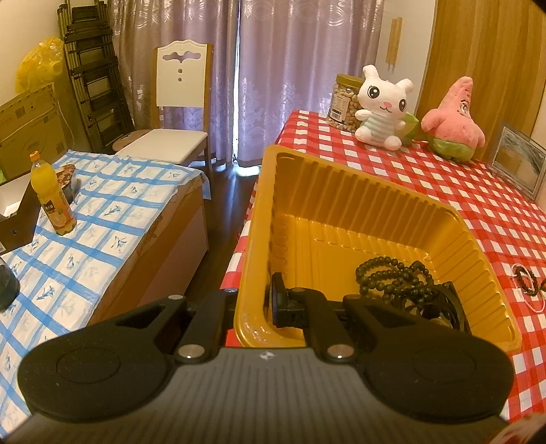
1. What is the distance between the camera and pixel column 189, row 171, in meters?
0.907 m
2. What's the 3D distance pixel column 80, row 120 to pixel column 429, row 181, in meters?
1.892 m
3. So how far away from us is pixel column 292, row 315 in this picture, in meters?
0.091 m
